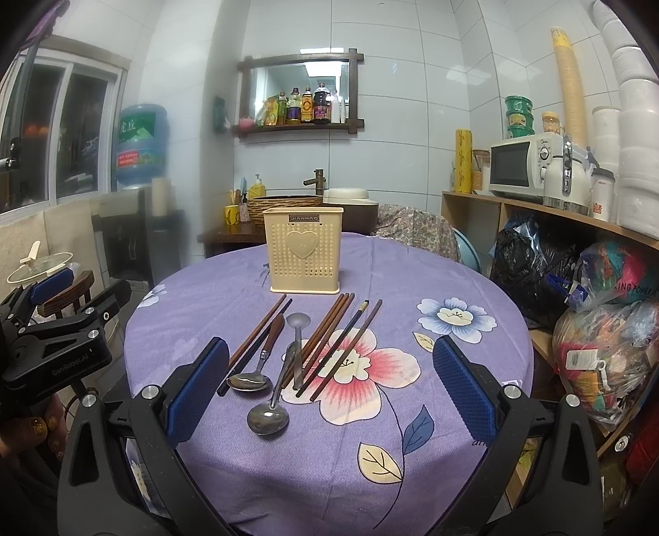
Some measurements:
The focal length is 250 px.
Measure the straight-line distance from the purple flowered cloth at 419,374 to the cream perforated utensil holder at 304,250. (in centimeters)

28.4 centimeters

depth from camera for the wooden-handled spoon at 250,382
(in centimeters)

22.9 centimeters

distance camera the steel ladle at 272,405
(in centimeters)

21.1 centimeters

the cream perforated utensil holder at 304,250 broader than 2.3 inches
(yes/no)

yes

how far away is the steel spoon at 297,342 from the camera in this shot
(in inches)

12.8 inches

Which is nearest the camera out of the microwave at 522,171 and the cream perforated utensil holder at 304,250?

the cream perforated utensil holder

